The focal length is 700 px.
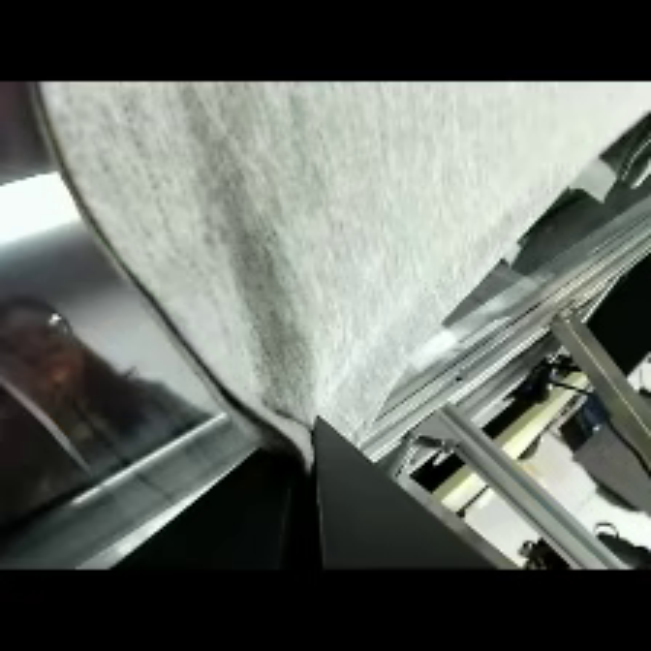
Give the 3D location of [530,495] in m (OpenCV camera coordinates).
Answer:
(0.167, 0.117, 0.515)

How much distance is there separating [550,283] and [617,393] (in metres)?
0.106

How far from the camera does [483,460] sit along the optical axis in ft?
1.741

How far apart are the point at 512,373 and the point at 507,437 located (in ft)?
0.704

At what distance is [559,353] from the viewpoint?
797 mm

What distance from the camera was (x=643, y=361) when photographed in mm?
755

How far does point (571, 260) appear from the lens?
57.5 cm

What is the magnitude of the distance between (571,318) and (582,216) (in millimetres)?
114

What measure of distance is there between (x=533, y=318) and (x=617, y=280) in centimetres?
17.1

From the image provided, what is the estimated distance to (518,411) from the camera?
944 mm

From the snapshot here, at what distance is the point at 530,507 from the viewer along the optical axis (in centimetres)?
51.3

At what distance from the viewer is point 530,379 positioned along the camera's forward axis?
80.2 cm

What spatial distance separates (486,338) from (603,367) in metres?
0.110

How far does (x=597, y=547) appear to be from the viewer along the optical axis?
1.624 feet

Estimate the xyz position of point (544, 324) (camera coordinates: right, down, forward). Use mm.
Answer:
(216, -12, 625)

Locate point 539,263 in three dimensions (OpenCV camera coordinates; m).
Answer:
(0.173, -0.054, 0.512)

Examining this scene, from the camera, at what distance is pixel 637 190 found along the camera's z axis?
0.579 metres
